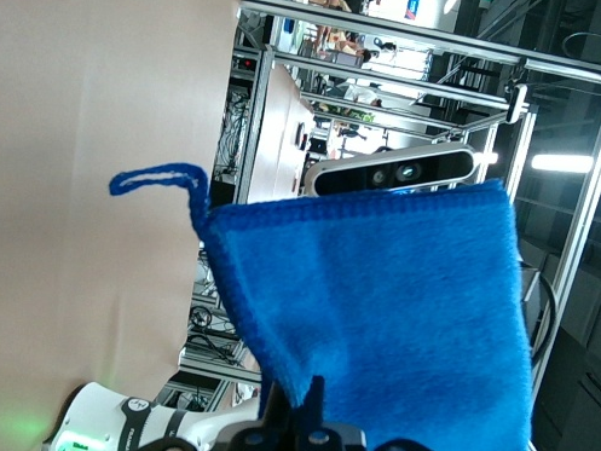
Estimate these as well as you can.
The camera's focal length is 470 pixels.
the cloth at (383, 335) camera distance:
165 mm
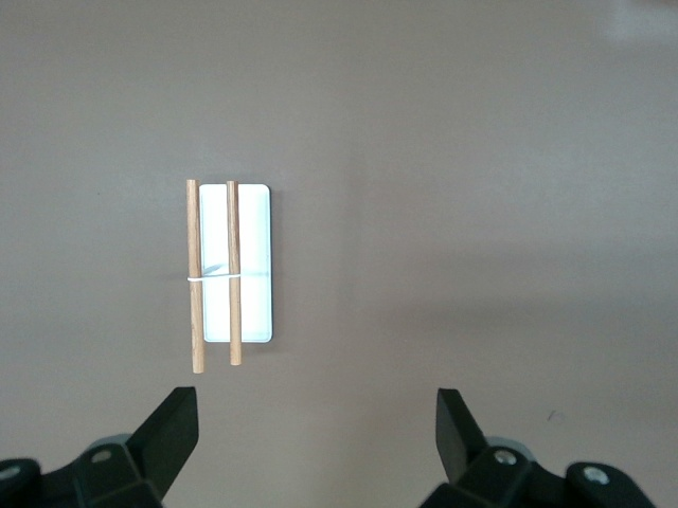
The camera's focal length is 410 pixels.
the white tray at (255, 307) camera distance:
625 mm
